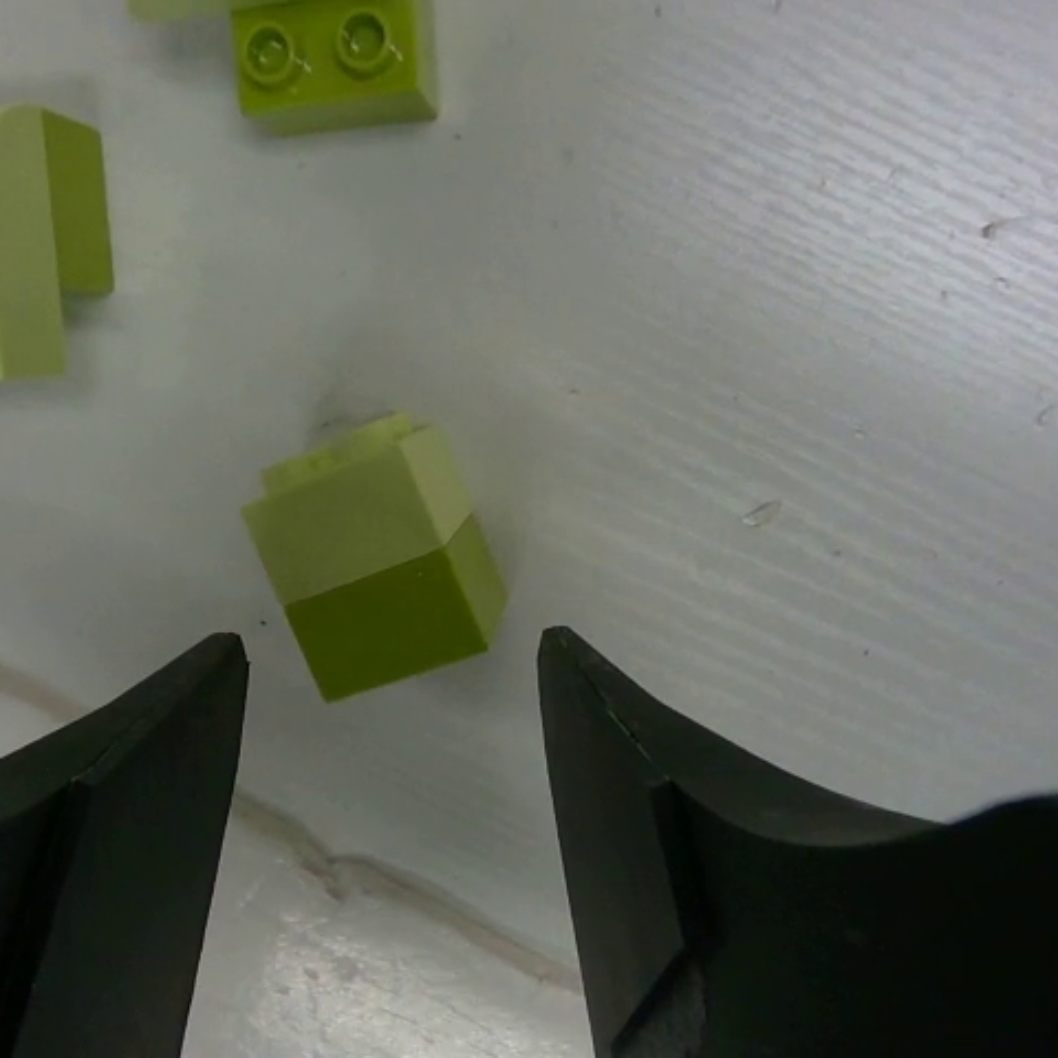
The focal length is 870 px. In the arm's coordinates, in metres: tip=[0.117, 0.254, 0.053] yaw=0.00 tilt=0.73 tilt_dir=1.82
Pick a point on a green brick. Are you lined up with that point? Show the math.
Green brick: pixel (424, 616)
Going straight down, the gripper lands at: (392, 645)
Gap right in the picture ≈ 0.006 m
Gap up in the picture ≈ 0.006 m
Picture right, in the arm's axes = (cos(yaw), sin(yaw)) = (cos(0.00), sin(0.00)) = (1.000, 0.000)
Picture up, in the arm's axes = (-sin(yaw), cos(yaw)) = (0.000, 1.000)
Move = gap right · picture right + gap up · picture up = 0.006 · (1.000, 0.000) + 0.006 · (0.000, 1.000) = (0.006, 0.006) m
Target = tip + move = (0.117, 0.254) + (0.006, 0.006) = (0.123, 0.260) m
Length of the move = √(0.006² + 0.006²) = 0.008 m
Lined up (within 0.02 m)? 0.008 < 0.02, so yes
